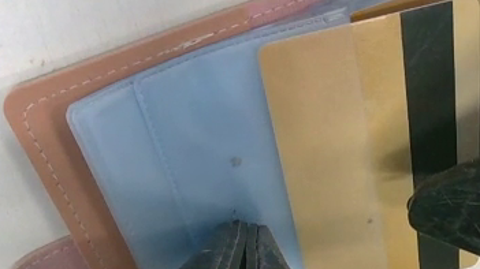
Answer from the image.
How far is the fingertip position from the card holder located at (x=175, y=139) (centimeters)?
3.5 cm
